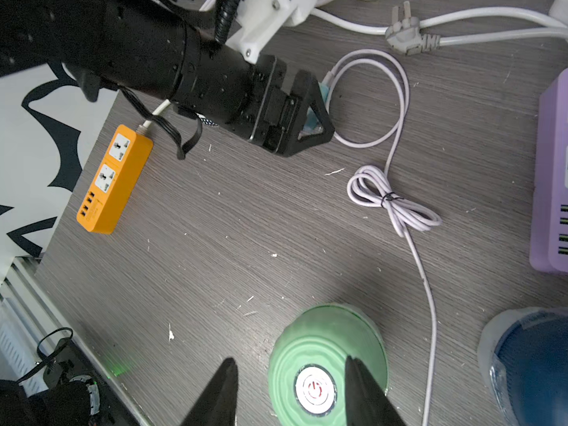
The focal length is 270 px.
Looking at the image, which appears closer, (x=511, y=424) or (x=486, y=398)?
(x=511, y=424)

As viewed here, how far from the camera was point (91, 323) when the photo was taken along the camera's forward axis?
1.407ft

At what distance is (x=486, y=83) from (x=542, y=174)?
10.1cm

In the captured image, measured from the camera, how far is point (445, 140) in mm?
268

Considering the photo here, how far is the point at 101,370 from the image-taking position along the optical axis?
1.308ft

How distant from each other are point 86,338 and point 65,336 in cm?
4.3

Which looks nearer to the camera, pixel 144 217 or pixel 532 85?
pixel 532 85

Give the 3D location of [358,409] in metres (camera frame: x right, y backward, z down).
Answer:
(0.022, -0.078, 0.055)

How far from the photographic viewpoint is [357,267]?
0.282 m

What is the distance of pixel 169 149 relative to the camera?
1.396ft

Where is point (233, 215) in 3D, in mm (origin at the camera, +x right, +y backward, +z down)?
(-66, -358, 4)

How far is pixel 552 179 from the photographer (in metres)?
0.204

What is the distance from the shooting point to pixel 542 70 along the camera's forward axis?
244mm

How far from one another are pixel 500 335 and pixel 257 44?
0.929 ft

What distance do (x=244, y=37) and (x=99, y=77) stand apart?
4.51 inches

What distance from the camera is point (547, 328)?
0.152 m

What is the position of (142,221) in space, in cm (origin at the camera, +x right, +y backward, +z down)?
(-21.8, -42.3, 1.3)

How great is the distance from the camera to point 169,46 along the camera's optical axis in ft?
0.595

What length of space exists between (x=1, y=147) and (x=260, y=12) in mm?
481

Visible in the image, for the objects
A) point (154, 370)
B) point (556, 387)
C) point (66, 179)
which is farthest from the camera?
point (66, 179)

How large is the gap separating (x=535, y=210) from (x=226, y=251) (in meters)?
0.326

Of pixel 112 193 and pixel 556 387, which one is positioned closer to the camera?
pixel 556 387

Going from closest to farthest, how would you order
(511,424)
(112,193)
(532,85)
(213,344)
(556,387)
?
(556,387)
(511,424)
(532,85)
(213,344)
(112,193)
